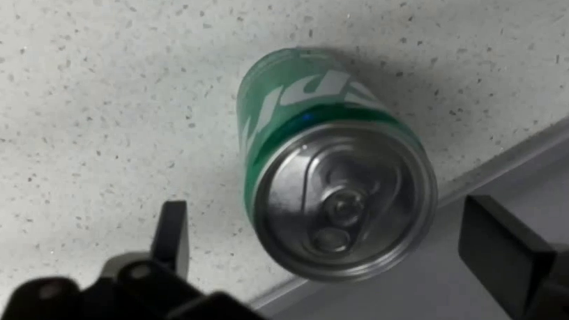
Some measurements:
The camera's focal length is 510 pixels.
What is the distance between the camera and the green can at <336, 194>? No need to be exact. 153 millimeters.
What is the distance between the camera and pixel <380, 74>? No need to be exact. 245 millimeters.
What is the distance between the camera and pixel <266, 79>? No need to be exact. 204 millimeters.
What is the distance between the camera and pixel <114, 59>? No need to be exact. 228 millimeters.
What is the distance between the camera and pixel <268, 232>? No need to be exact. 157 millimeters.
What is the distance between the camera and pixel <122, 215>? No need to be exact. 259 millimeters.
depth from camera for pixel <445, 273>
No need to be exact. 289 millimeters.
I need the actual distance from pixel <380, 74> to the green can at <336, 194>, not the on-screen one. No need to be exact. 109 millimeters.
